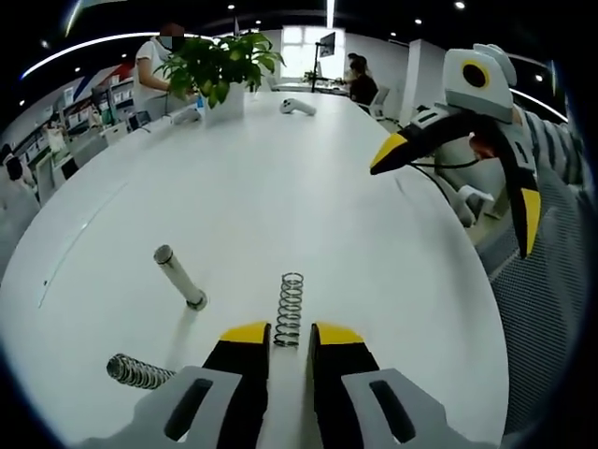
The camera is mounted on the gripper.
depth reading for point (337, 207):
215 millimetres.
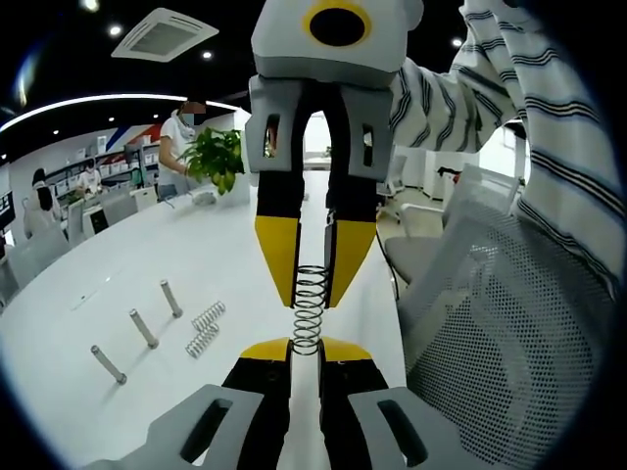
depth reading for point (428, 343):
197 millimetres.
